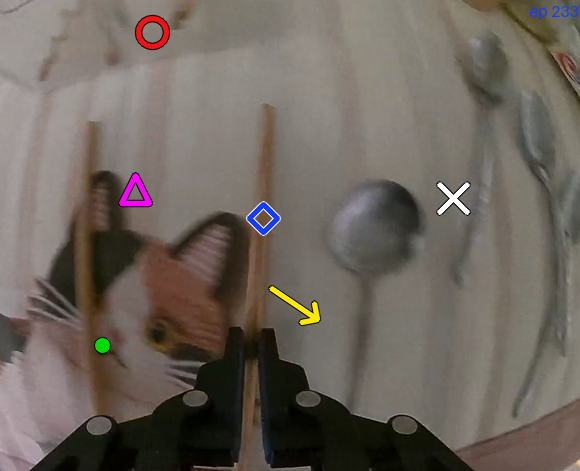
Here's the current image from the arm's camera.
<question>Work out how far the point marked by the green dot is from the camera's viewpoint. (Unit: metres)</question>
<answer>0.123</answer>
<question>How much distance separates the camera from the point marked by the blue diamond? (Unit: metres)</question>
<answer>0.134</answer>
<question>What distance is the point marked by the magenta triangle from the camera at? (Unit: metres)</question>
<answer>0.133</answer>
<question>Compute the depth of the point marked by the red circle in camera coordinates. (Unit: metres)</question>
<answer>0.144</answer>
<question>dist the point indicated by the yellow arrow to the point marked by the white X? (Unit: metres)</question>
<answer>0.090</answer>
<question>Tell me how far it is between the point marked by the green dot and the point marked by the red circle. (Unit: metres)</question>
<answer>0.179</answer>
